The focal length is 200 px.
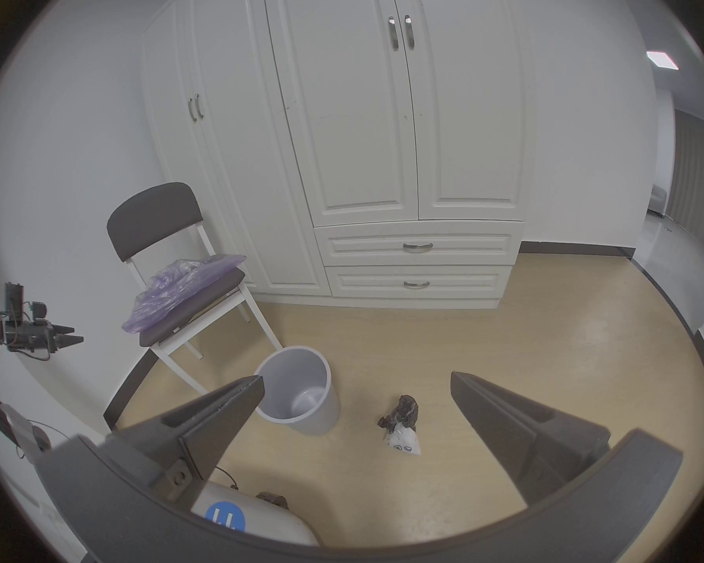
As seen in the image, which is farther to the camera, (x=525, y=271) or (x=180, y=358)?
(x=525, y=271)

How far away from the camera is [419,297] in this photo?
2.905 ft

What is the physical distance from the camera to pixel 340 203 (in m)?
0.698

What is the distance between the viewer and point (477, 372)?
0.633m

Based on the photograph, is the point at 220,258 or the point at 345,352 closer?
the point at 220,258

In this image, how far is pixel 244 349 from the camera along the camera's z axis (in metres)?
0.902

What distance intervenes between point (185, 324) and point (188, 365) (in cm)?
58.0

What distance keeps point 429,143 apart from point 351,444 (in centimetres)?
94.9

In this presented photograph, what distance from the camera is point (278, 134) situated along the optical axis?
575 mm

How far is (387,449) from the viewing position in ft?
1.633

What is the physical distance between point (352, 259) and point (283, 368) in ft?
1.605

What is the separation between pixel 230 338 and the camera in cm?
97.0

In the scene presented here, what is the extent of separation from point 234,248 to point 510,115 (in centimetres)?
124.7

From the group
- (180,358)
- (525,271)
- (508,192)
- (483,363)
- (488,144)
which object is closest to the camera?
(488,144)

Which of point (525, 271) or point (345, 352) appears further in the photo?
point (525, 271)

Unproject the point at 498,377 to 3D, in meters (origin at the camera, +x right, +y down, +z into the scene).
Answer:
(0.525, 0.349, 0.591)

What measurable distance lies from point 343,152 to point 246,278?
85.0 centimetres

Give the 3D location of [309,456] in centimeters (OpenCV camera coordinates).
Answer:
(-13.2, 54.5, 50.3)

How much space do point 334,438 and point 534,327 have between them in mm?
930

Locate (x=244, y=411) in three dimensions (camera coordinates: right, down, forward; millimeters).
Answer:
(-45, 55, 71)

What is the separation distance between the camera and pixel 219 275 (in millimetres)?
580

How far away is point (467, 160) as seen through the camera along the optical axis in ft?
1.684

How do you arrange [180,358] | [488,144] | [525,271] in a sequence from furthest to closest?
1. [525,271]
2. [180,358]
3. [488,144]
